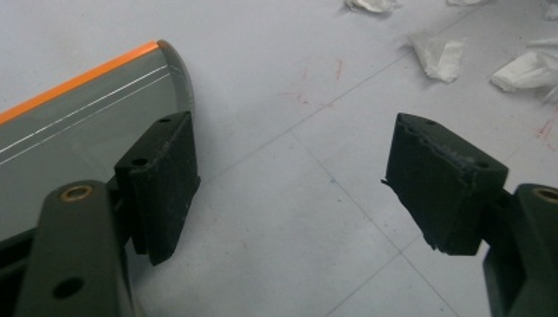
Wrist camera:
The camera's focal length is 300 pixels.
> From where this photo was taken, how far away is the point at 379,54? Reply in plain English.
Close to 217 millimetres.
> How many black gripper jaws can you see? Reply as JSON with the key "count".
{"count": 2}
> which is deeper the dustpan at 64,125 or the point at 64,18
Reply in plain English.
The point at 64,18, by depth.
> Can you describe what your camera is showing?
My open black gripper is above a pale surface with thin lines and faint reddish marks, with a grey, orange-edged object on the left and crumpled white scraps at the upper right.
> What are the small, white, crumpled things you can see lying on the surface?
They look like crumpled scraps of paper or tissue.
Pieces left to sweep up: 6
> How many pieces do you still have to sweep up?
6 pieces
